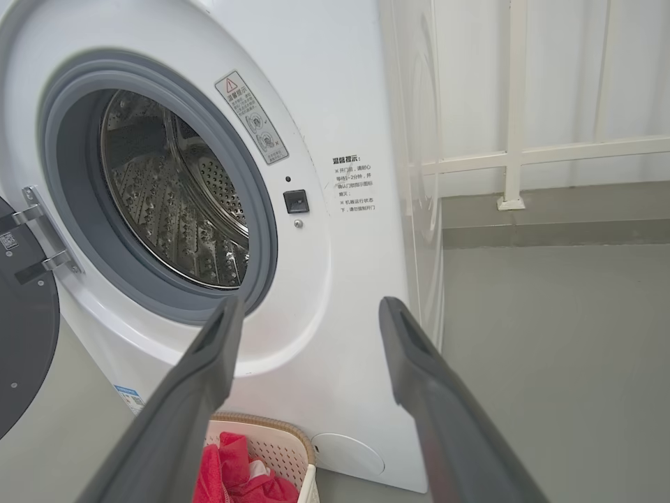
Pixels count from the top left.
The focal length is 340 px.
depth to the spot at pixel (x=521, y=163) = 90.3 centimeters
the spot at pixel (x=212, y=100) depth value = 27.7 centimeters
depth reading for the spot at pixel (x=518, y=121) = 85.1 centimeters
depth reading for the spot at pixel (x=401, y=283) = 29.3 centimeters
